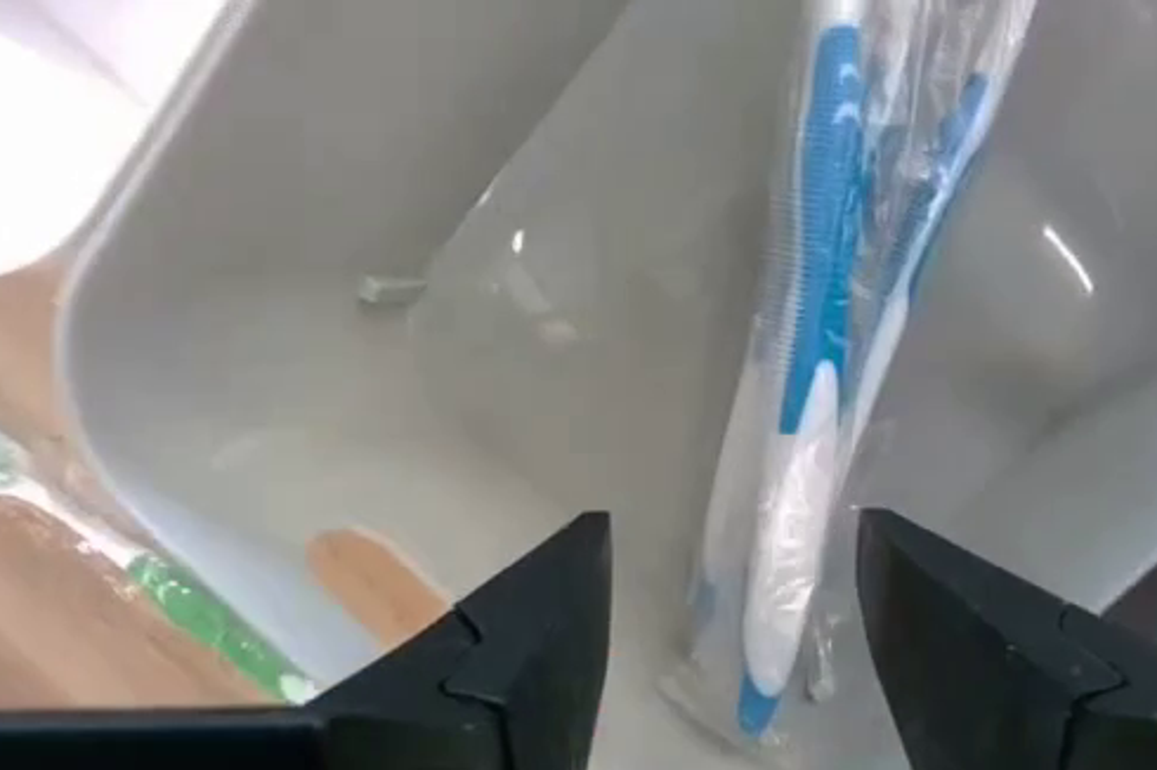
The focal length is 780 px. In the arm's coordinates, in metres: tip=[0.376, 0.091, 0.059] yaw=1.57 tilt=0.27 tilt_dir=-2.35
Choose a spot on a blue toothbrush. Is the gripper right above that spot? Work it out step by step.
Blue toothbrush: at (806, 381)
Going straight down, the gripper lands at: (767, 503)
Gap right in the picture ≈ 0.006 m
Gap up in the picture ≈ 0.021 m
Picture right, in the arm's axes = (cos(yaw), sin(yaw)) = (cos(1.57), sin(1.57)) = (0.001, 1.000)
Picture up, in the arm's axes = (-sin(yaw), cos(yaw)) = (-1.000, 0.001)
Move = gap right × picture right + gap up × picture up = 0.006 × (0.001, 1.000) + 0.021 × (-1.000, 0.001) = (-0.021, 0.006) m
Target = tip + move = (0.376, 0.091) + (-0.021, 0.006) = (0.355, 0.097) m
Distance to move = √((-0.021)² + 0.006²) = 0.022 m
Lined up (within 0.02 m)? 0.022 ≥ 0.02, so no
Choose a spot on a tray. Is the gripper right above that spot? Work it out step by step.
Tray: at (284, 284)
Going straight down, the gripper lands at: (767, 503)
Gap right in the picture ≈ -0.081 m
Gap up in the picture ≈ 0.036 m
Picture right, in the arm's axes = (cos(yaw), sin(yaw)) = (cos(1.57), sin(1.57)) = (0.001, 1.000)
Picture up, in the arm's axes = (-sin(yaw), cos(yaw)) = (-1.000, 0.001)
Move = gap right × picture right + gap up × picture up = -0.081 × (0.001, 1.000) + 0.036 × (-1.000, 0.001) = (-0.036, -0.081) m
Target = tip + move = (0.376, 0.091) + (-0.036, -0.081) = (0.340, 0.010) m
Distance to move = √((-0.036)² + (-0.081)²) = 0.089 m
Lined up (within 0.02 m)? 0.089 ≥ 0.02, so no
